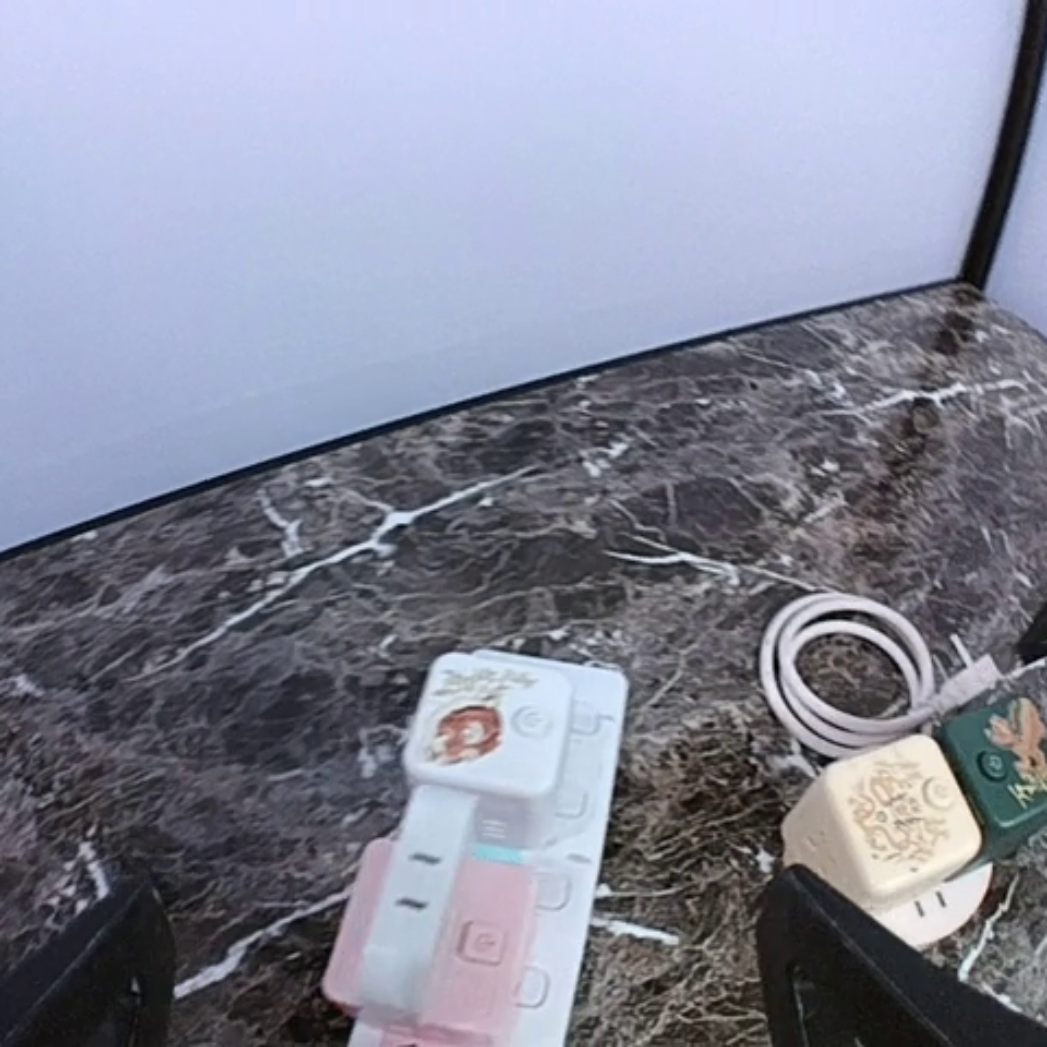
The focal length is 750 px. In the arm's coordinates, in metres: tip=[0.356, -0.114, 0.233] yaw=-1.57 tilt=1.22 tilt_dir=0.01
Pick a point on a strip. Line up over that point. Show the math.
Strip: at (583, 814)
Going straight down, the gripper lands at: (481, 1036)
Gap right in the picture ~ 0.045 m
Gap up in the picture ~ 0.101 m
Picture right, in the arm's axes = (cos(yaw), sin(yaw)) = (cos(-1.57), sin(-1.57)) = (0.001, -1.000)
Picture up, in the arm's axes = (-sin(yaw), cos(yaw)) = (1.000, 0.001)
Move = gap right * picture right + gap up * picture up = 0.045 * (0.001, -1.000) + 0.101 * (1.000, 0.001) = (0.101, -0.045) m
Target = tip + move = (0.356, -0.114) + (0.101, -0.045) = (0.457, -0.159) m
Length of the move = sqrt(0.101**2 + (-0.045)**2) = 0.111 m
Lined up already (within 0.02 m)? 0.111 >= 0.02, so no
